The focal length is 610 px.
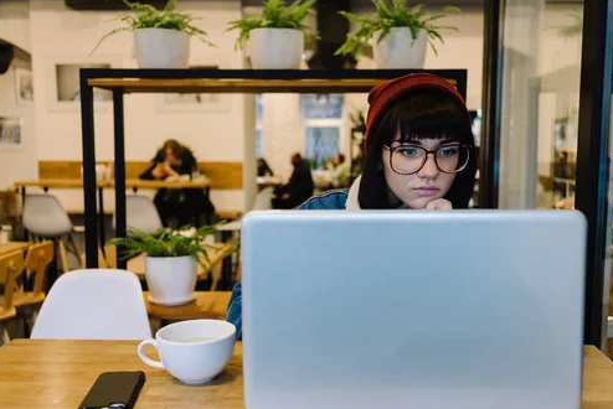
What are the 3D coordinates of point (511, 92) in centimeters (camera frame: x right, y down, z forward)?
(79, -43, 232)

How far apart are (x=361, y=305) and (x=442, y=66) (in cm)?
633

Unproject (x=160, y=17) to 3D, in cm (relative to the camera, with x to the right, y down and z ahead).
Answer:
(-52, -67, 222)

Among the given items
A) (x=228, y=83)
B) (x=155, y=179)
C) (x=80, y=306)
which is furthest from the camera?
(x=155, y=179)

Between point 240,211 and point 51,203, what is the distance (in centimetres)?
193

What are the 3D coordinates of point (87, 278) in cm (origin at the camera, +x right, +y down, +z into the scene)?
(-63, 21, 177)

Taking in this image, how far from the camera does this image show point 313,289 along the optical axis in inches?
31.5

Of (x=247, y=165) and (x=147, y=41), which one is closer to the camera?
(x=147, y=41)

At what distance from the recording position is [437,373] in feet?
2.64

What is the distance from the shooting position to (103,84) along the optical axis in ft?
7.38

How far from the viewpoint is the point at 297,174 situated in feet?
20.8

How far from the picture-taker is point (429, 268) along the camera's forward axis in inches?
31.2

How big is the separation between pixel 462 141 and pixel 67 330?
1.21m

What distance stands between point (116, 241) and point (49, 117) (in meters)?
4.82

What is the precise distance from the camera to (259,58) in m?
2.16

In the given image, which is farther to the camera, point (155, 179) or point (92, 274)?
point (155, 179)

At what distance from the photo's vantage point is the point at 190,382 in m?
1.06

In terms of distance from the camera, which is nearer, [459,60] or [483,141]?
[483,141]

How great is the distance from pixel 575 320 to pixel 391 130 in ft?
2.01

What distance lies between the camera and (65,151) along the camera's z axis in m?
6.53

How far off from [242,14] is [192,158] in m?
1.66

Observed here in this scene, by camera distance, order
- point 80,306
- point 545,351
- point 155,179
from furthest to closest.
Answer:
point 155,179, point 80,306, point 545,351

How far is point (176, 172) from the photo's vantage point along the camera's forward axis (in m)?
5.97
